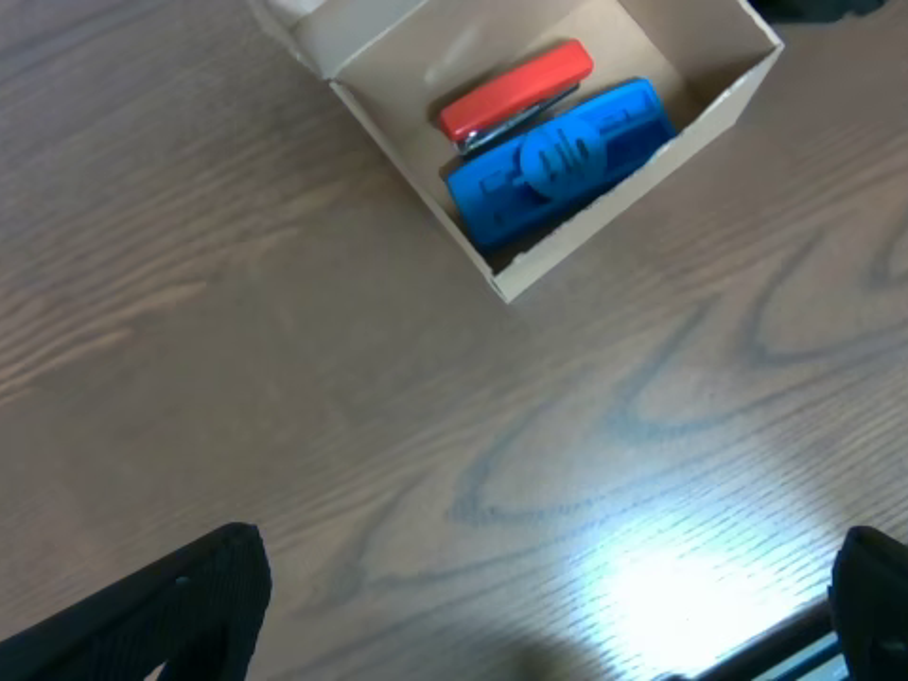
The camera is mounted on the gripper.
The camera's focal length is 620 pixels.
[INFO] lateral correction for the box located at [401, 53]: Left.
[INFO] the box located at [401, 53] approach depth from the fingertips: 0.31 m.
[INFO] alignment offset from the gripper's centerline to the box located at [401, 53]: Left: 0.08 m; up: 0.07 m.
